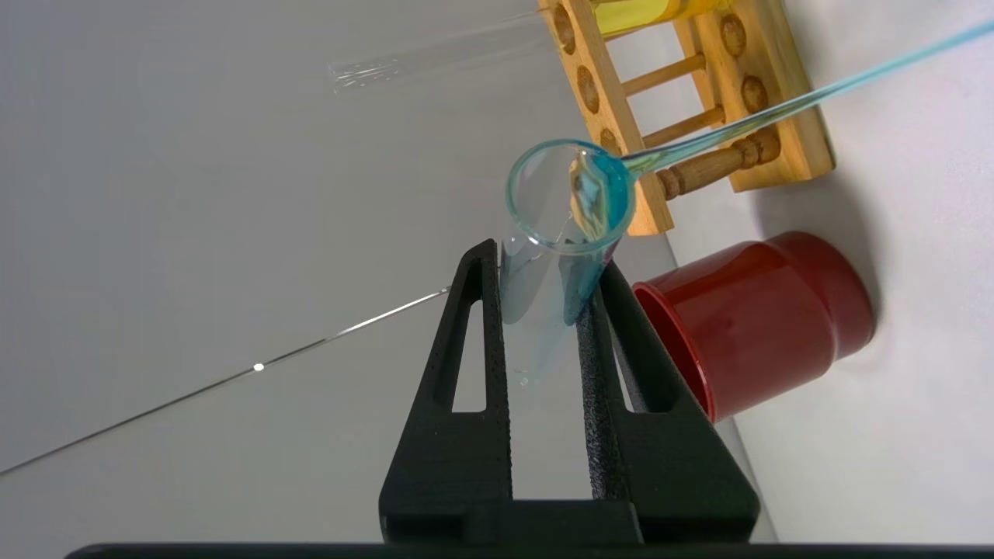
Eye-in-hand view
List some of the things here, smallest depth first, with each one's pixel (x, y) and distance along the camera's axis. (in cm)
red cup: [745, 325]; 23.0 cm
wooden test tube rack: [742, 60]; 23.4 cm

